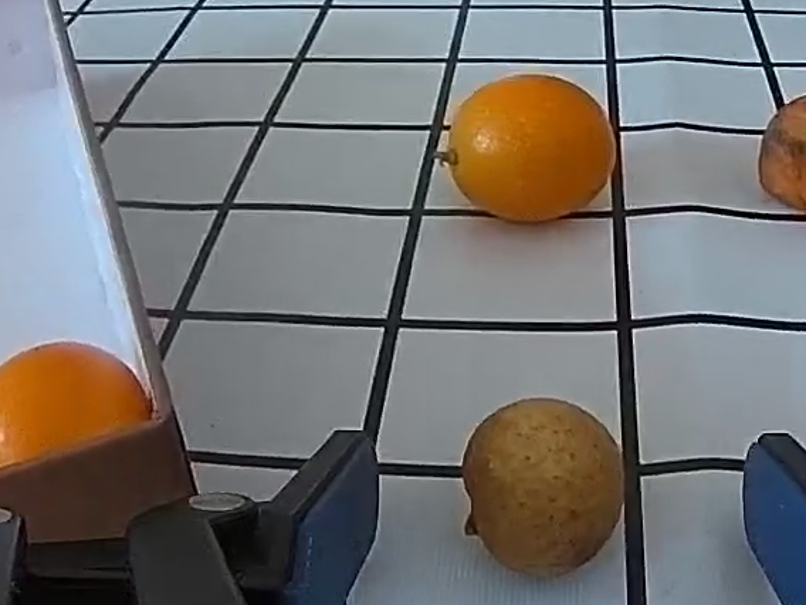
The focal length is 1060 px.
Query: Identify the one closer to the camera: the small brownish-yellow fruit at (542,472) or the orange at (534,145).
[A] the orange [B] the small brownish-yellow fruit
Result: B
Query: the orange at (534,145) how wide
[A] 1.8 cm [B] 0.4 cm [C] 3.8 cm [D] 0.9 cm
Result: C
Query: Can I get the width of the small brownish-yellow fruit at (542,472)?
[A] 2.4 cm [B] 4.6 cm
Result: A
